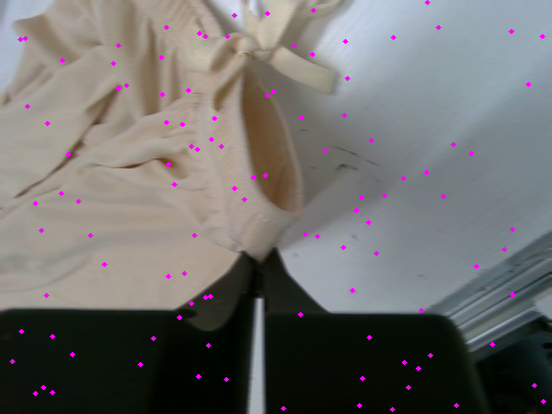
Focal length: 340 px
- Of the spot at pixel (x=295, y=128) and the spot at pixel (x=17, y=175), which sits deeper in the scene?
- The spot at pixel (x=17, y=175).
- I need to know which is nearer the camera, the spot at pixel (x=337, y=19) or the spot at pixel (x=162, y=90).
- The spot at pixel (x=337, y=19).
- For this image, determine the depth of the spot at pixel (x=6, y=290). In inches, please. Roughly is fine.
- 15 in.
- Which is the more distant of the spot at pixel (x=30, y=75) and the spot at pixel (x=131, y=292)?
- The spot at pixel (x=131, y=292).
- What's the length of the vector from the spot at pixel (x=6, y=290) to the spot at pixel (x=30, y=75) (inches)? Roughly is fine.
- 10 in.
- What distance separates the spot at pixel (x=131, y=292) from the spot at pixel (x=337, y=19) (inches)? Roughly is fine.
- 12 in.
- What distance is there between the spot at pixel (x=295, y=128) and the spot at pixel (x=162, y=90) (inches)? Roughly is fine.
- 4 in.
